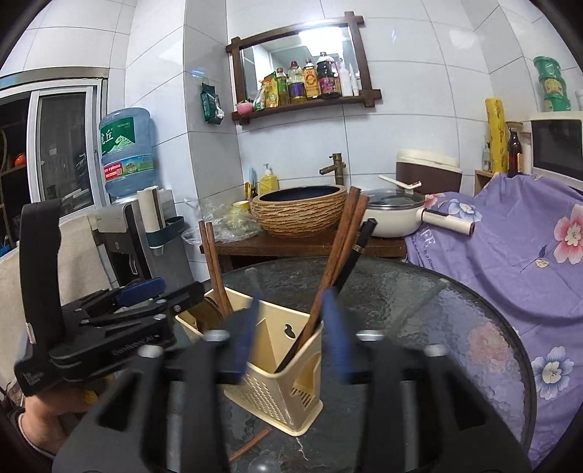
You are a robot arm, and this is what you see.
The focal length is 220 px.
Depth of the cream utensil caddy at column 273, row 395 from the viewer? [m] Reply in plain English. Answer: The camera sees the cream utensil caddy at column 273, row 395 at a depth of 0.151 m.
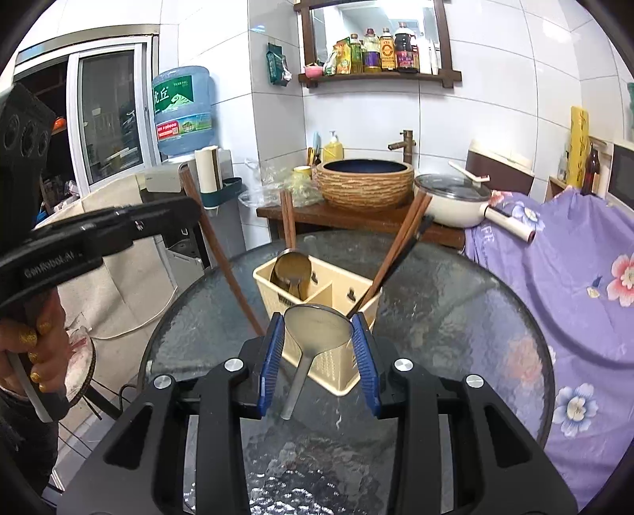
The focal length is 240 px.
Depth of the woven basin at column 366, row 184 from the viewer? [m] Reply in plain English. Answer: The camera sees the woven basin at column 366, row 184 at a depth of 0.770 m.
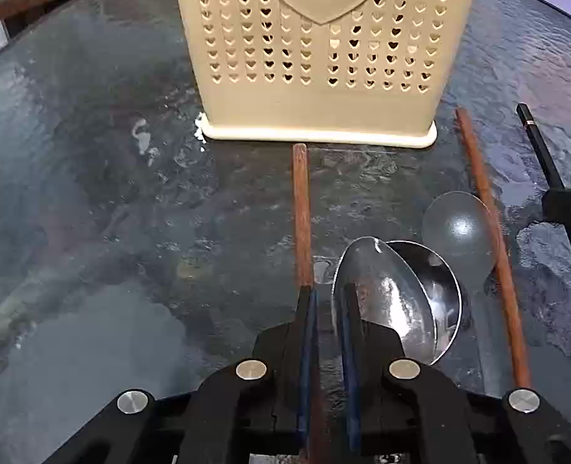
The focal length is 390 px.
Depth of the chopstick at column 301, row 207 from the viewer? [m] Reply in plain English. Answer: The camera sees the chopstick at column 301, row 207 at a depth of 0.183 m.
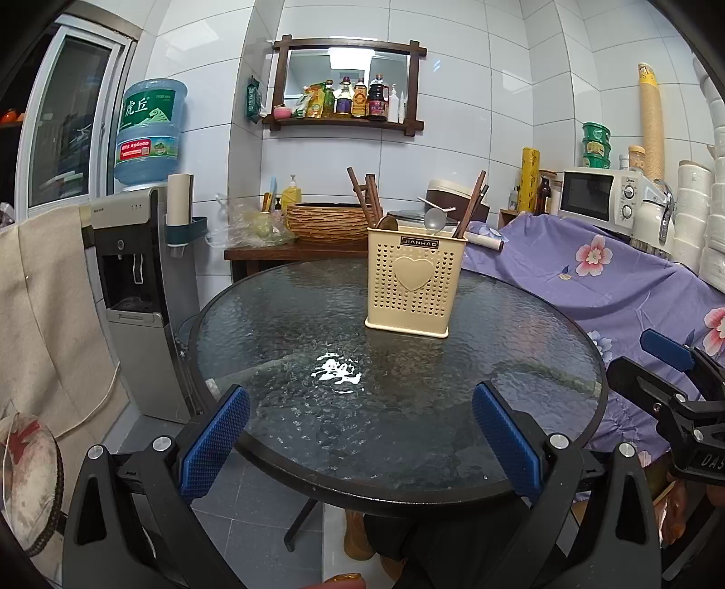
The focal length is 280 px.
Depth of the cream perforated utensil holder at column 415, row 283 from the viewer? [m] Reply in plain English. Answer: The camera sees the cream perforated utensil holder at column 415, row 283 at a depth of 0.398 m.
